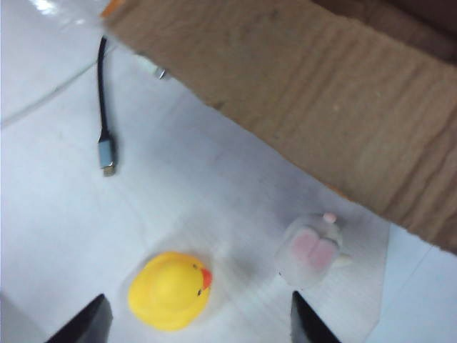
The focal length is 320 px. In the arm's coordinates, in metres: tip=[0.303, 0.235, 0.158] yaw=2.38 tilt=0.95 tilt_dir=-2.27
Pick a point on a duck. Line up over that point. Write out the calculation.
Duck: pixel (168, 293)
Where the gripper would land: (238, 303)
Offset right in the picture ≈ -0.035 m
Offset up in the picture ≈ 0.004 m
Picture right, in the arm's axes = (cos(yaw), sin(yaw)) = (cos(2.38), sin(2.38)) = (-0.724, 0.690)
Picture up, in the arm's axes = (-sin(yaw), cos(yaw)) = (-0.690, -0.724)
Move = offset right * picture right + offset up * picture up = -0.035 * (-0.724, 0.690) + 0.004 * (-0.690, -0.724) = (0.023, -0.027) m
Goal = tip + move = (0.303, 0.235) + (0.023, -0.027) = (0.326, 0.208) m
Distance to move = sqrt(0.023^2 + (-0.027)^2) = 0.035 m
Lined up before the move (within 0.02 m)? 0.035 >= 0.02, so no
